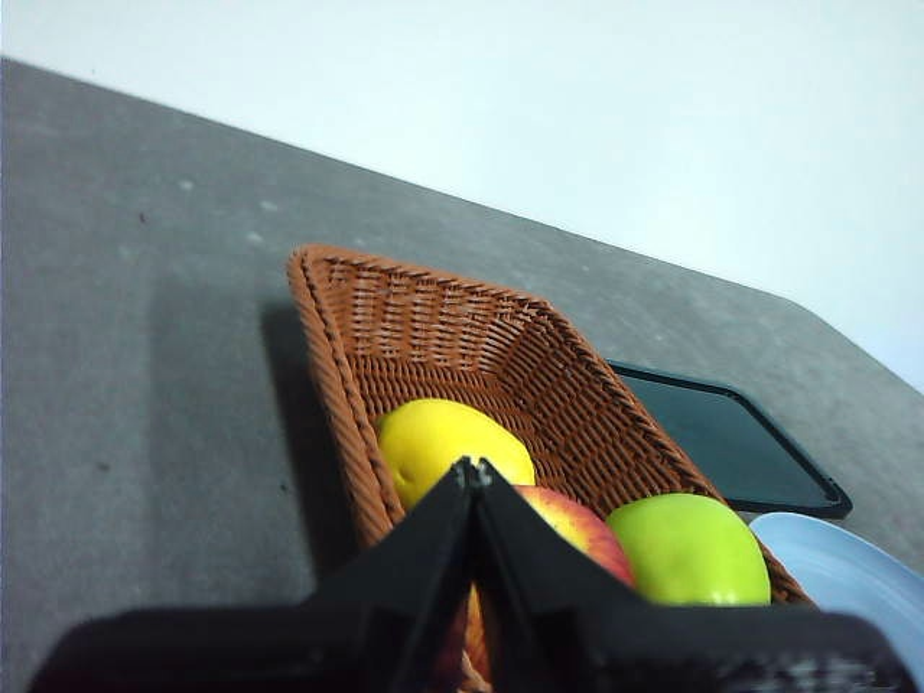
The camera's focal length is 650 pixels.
[INFO] remaining stroke from the gripper tips to the brown woven wicker basket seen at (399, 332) (cm): 28
[INFO] remaining stroke from the gripper tips to the apple seen at (690, 549) (cm): 10
[INFO] remaining stroke from the gripper tips to the plate seen at (845, 573) (cm): 25
[INFO] remaining stroke from the gripper tips to the lemon (cm): 14
[INFO] left-right and up-down from the gripper's centerline to the plate seen at (845, 573) (cm; use signs: + is right and up): [25, -22]
[INFO] L/R offset from the gripper to the lemon (cm; use signs: + is right): -2
[INFO] Cam view up-or-down from the gripper's centerline for the apple seen at (690, 549): down
